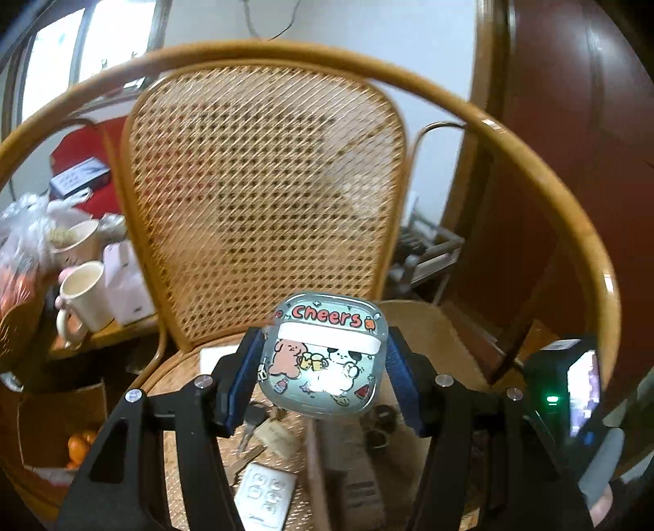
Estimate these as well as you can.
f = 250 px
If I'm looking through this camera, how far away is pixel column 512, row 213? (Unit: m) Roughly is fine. Estimated at 0.77 m.
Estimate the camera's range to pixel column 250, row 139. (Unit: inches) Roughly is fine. I'd say 10 in.
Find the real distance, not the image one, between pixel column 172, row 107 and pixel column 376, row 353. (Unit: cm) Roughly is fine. Around 32 cm, point to point.
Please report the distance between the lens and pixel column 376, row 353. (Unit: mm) 108 mm.
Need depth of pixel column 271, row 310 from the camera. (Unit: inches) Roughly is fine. I'd say 14 in.
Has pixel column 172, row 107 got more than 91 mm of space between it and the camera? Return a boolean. true
